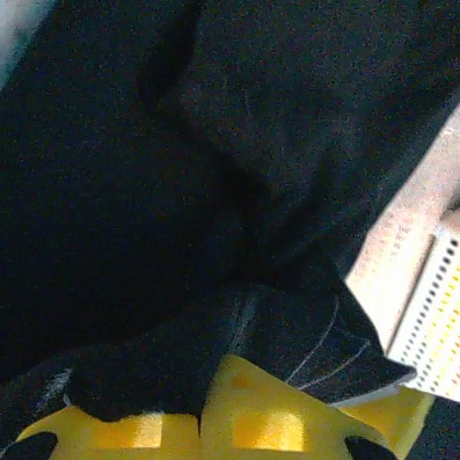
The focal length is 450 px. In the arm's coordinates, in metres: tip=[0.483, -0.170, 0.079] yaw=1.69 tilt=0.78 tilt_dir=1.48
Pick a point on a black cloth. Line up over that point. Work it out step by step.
Black cloth: pixel (104, 203)
Going straight down, the gripper lands at: (49, 247)
Error right in the picture ≈ 0.019 m
Error up in the picture ≈ 0.007 m
Picture right, in the arm's axes = (cos(yaw), sin(yaw)) = (cos(1.69), sin(1.69)) = (-0.119, 0.993)
Picture up, in the arm's axes = (-sin(yaw), cos(yaw)) = (-0.993, -0.119)
Move = error right · picture right + error up · picture up = 0.019 · (-0.119, 0.993) + 0.007 · (-0.993, -0.119) = (-0.009, 0.018) m
Target = tip + move = (0.483, -0.170) + (-0.009, 0.018) = (0.474, -0.152) m
Distance to move = √((-0.009)² + 0.018²) = 0.02012 m
Lined up already (within 0.02 m)? 0.02012 ≥ 0.02, so no
